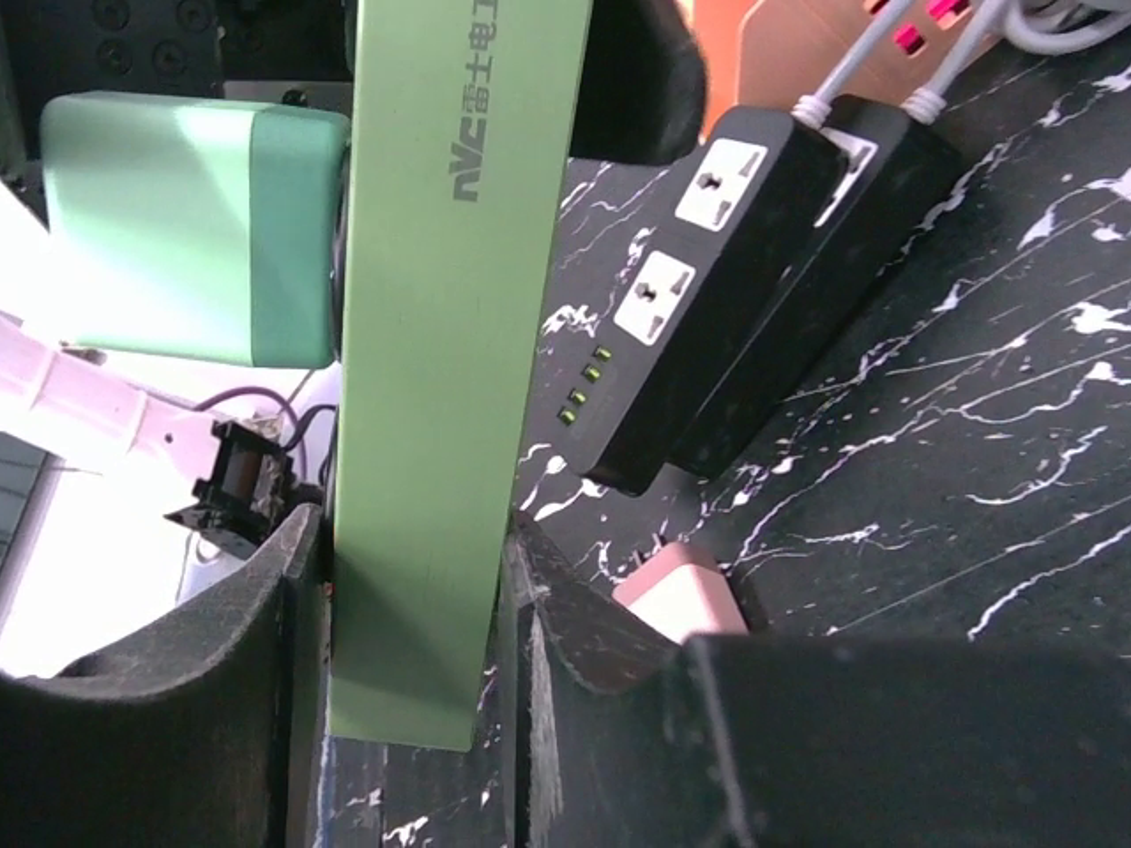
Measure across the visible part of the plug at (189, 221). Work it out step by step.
True size ≈ 4.2 cm
Edge pixels: (182, 358), (196, 100)
Size in the image = √((196 - 182)² + (358 - 100)²) = 258 px
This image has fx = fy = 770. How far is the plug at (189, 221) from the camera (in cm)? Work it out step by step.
Depth = focal length · true size / size in the image = 770 · 4.2 / 258 = 12.5 cm
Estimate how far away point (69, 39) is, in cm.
14.2
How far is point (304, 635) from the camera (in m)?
0.11
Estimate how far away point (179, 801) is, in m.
0.06
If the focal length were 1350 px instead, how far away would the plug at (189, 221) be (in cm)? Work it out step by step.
Depth = focal length · true size / size in the image = 1350 · 4.2 / 258 = 22.0 cm
